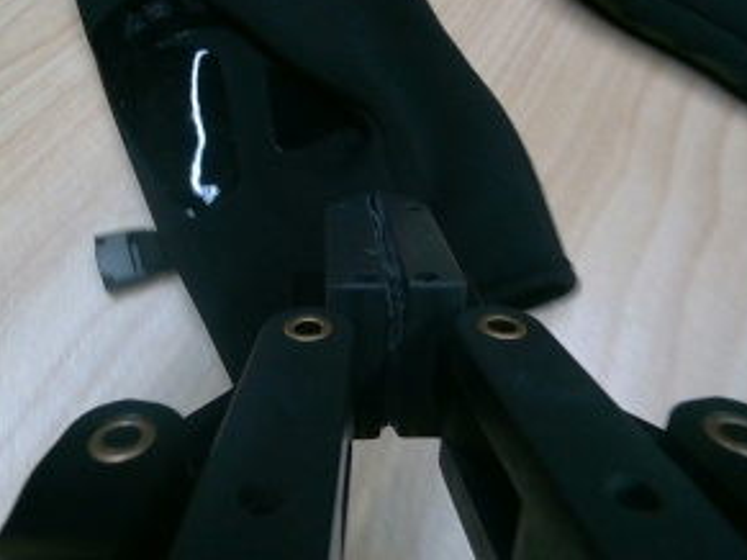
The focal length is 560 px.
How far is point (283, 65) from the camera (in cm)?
14.2
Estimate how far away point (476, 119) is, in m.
0.14
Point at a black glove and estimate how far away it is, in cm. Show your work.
Location: (301, 98)
Opposite edges: (141, 185), (465, 63)
Apparent span = √((465 - 141)² + (185 - 63)²) = 346 px
Physical span ≈ 9.2 cm
Depth = focal length · physical span / apparent span = 560 · 9.2 / 346 = 14.9 cm
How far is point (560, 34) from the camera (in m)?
0.17
